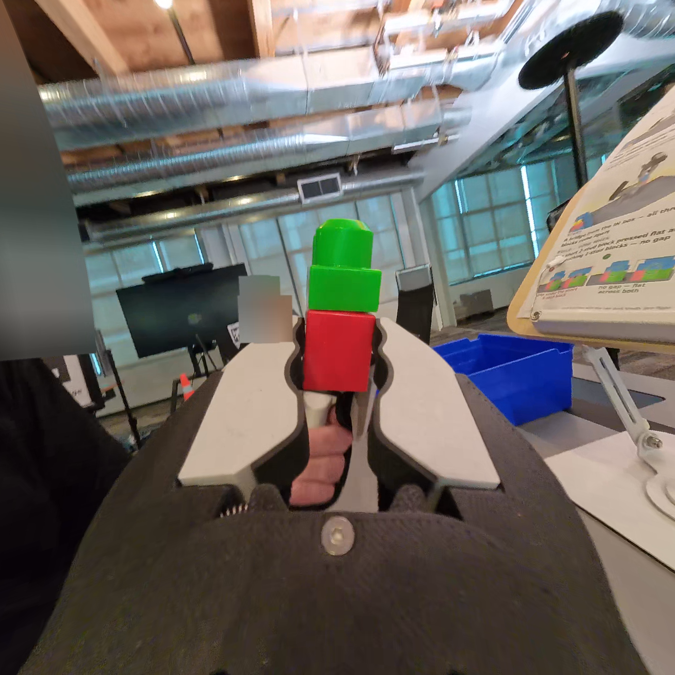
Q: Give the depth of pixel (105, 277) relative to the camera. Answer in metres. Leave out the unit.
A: 4.675
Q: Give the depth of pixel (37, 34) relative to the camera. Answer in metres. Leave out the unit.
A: 2.110
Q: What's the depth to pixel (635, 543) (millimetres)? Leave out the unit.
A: 221
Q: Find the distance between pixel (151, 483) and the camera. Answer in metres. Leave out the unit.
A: 0.062
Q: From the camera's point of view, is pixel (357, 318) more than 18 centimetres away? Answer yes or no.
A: No
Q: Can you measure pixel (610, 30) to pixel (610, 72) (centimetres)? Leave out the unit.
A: 236.3
